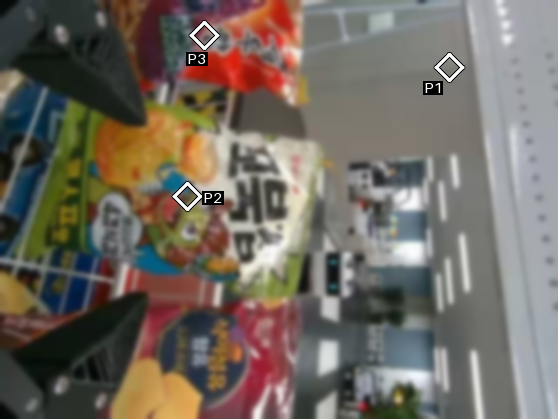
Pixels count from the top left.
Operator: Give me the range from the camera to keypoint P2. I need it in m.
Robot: 0.28 m
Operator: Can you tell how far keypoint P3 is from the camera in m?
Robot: 0.32 m
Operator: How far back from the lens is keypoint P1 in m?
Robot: 1.52 m
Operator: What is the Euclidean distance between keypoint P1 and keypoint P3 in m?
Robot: 1.52 m
